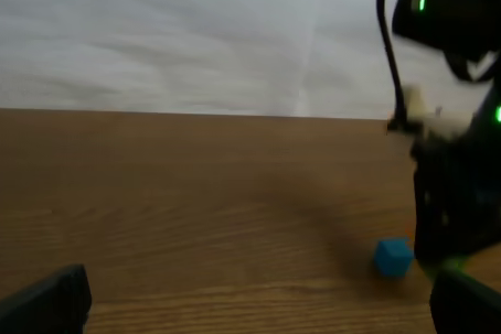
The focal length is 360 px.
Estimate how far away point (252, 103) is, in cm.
65.5
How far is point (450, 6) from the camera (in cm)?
20.4
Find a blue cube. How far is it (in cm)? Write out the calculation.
Location: (392, 255)
Endpoints: (393, 239), (393, 276)
Span in the image = 276 − 239 = 37 px
True span ≈ 3.5 cm
Depth = focal length × true span ÷ span in the image = 360 × 3.5 ÷ 37 = 34.1 cm
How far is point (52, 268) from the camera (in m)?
0.308
